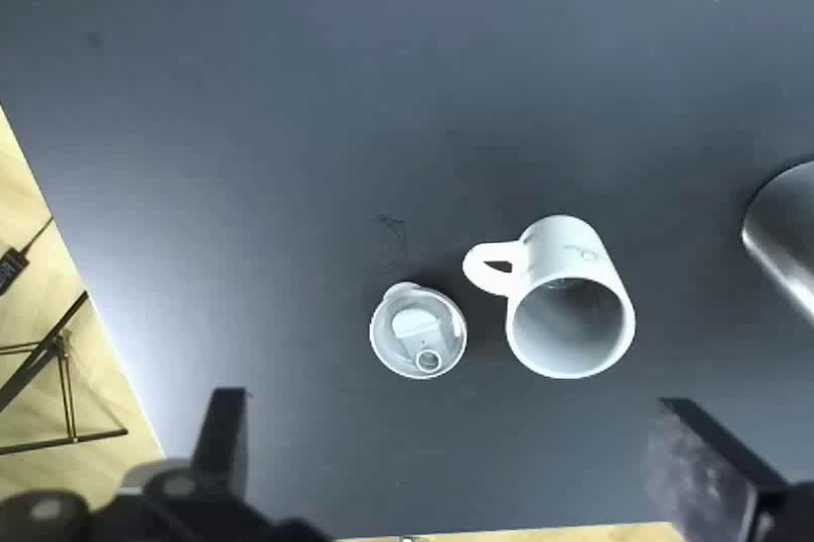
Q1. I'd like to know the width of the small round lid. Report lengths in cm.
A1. 9.0 cm

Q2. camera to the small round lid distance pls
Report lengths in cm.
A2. 67.9 cm

